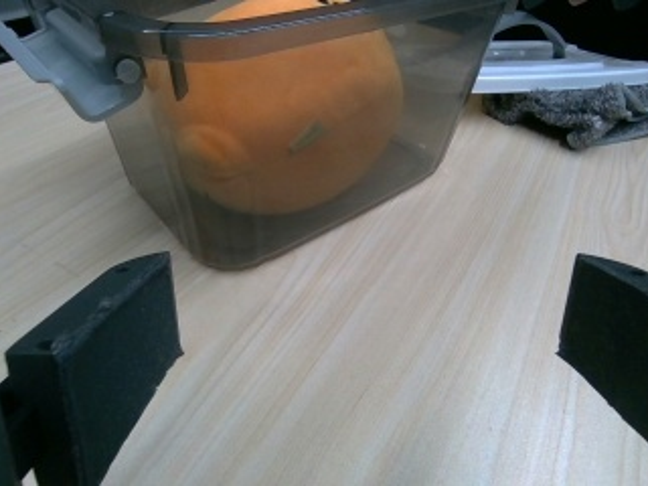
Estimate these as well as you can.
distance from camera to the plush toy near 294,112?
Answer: 18.6 centimeters, roughly.
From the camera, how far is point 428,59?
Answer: 22.5 centimeters, roughly.
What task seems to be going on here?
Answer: A gripper with open jaws seems to be handling or approaching a clear grey container with an orange object in it.
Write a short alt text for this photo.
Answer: A rounded orange object sits inside a see-through grey bin on a light wood-grain surface, with two black gripper jaws in the foreground.
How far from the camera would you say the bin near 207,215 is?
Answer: Roughly 20.6 centimeters.
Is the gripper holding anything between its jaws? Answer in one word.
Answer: No
